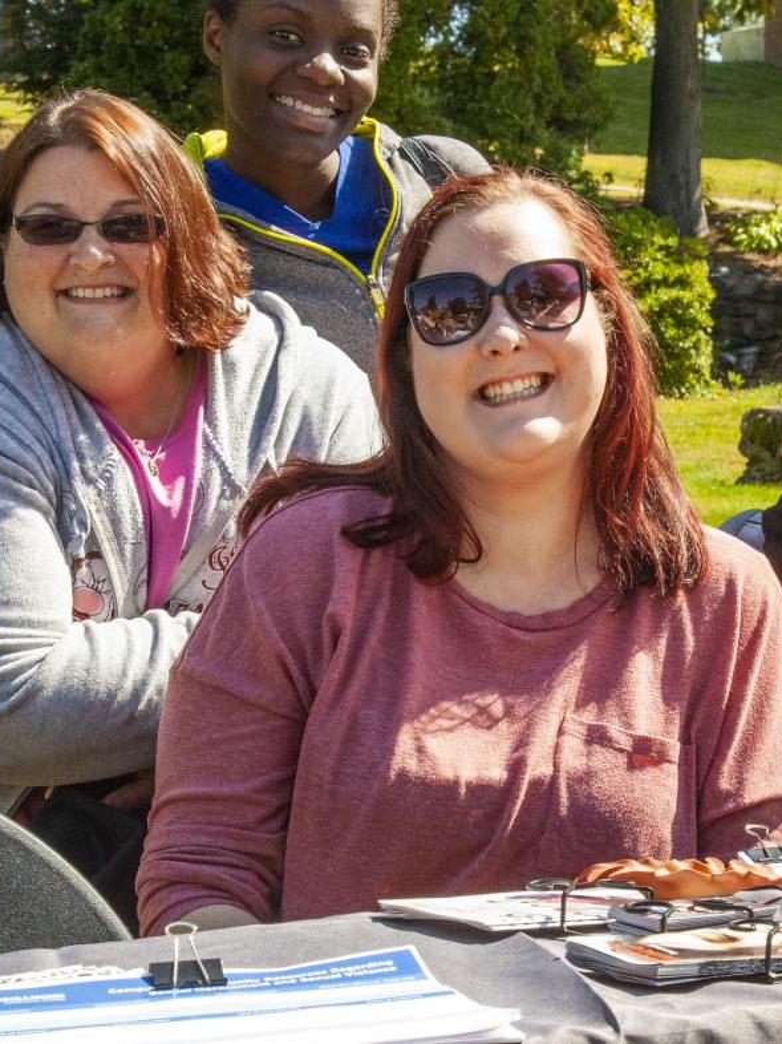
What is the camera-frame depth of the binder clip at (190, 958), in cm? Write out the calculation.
Edges: (147, 972), (225, 972)
Physical size across the line of sight: about 6.5 cm
Size in the image = 225 - 147 = 78 px
Focal length: about 2050 px
Depth = focal length * physical size / size in the image = 2050 * 6.5 / 78 = 170.8 cm
